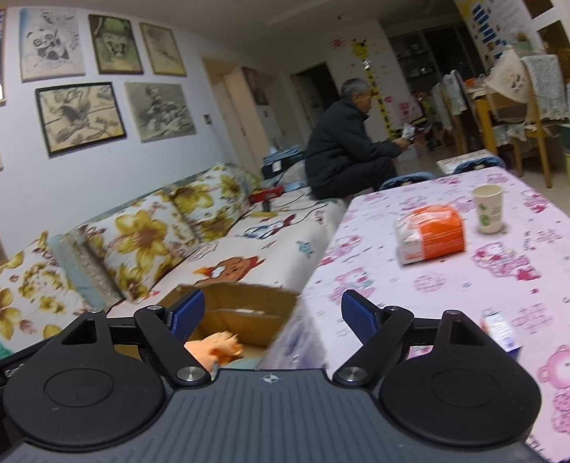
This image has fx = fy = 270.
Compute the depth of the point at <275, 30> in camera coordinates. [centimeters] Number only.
291.2

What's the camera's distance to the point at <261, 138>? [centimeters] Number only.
301.4

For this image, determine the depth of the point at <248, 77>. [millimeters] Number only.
2990

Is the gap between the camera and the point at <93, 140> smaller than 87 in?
Yes.

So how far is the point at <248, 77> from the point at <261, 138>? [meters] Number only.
0.830

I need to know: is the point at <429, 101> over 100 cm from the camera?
Yes.

